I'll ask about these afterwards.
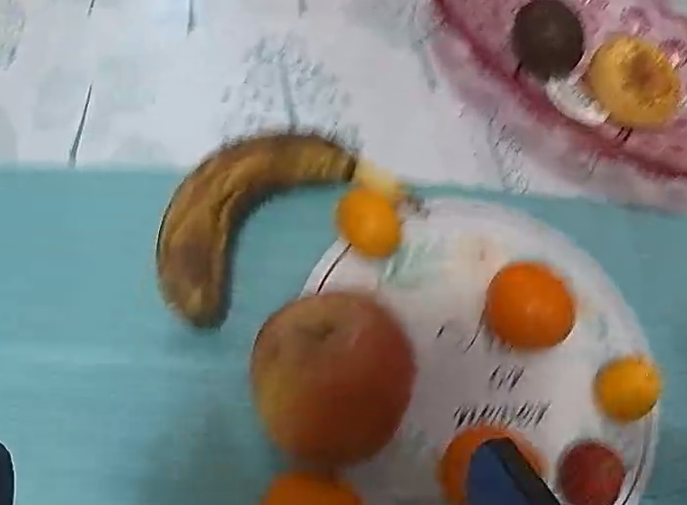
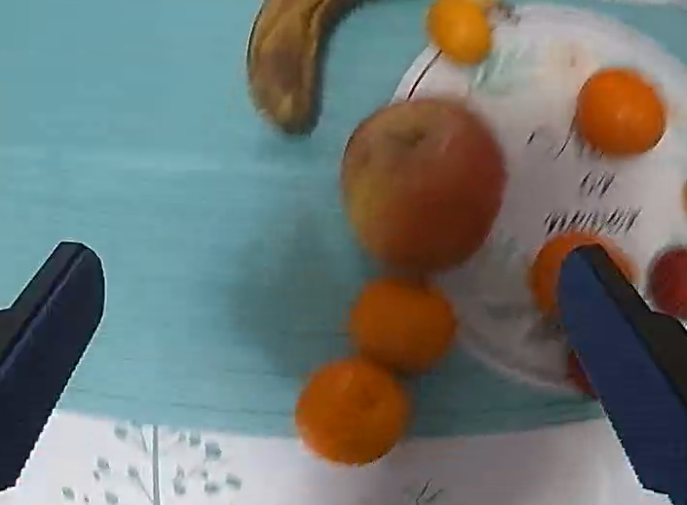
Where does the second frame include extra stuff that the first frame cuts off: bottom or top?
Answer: Bottom.
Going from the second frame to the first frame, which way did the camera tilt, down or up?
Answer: Up.
